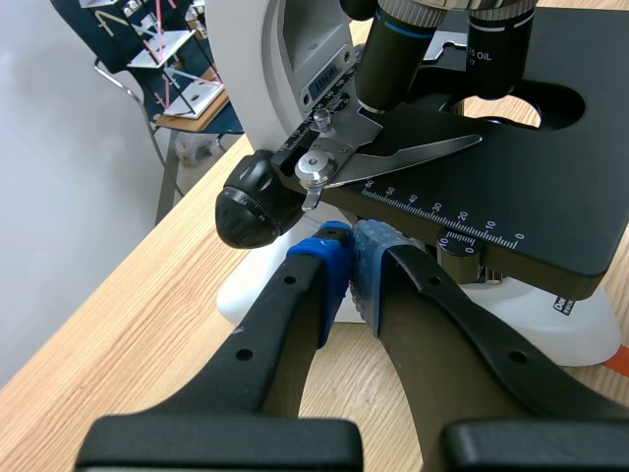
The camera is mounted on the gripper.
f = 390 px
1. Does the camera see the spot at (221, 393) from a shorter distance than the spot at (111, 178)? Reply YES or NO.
YES
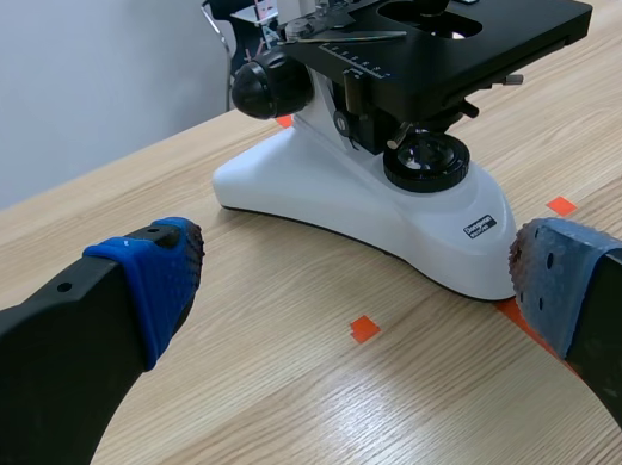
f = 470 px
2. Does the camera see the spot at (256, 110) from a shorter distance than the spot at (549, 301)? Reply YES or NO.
NO
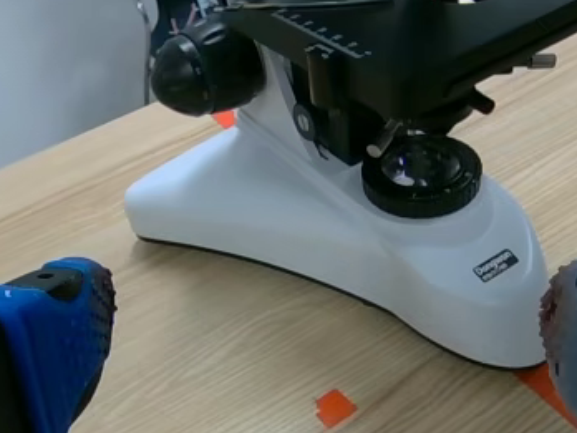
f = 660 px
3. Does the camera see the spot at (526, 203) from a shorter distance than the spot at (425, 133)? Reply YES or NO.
NO
